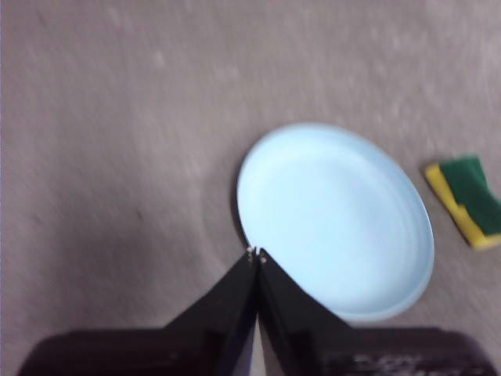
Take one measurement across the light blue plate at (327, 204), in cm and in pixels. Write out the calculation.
True span ≈ 20.5 cm
Opposite edges: (254, 146), (424, 289)
Apparent span = √((424 − 254)² + (289 − 146)²) = 222 px
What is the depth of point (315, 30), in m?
0.546
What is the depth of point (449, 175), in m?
0.394
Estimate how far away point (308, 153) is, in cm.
39.1
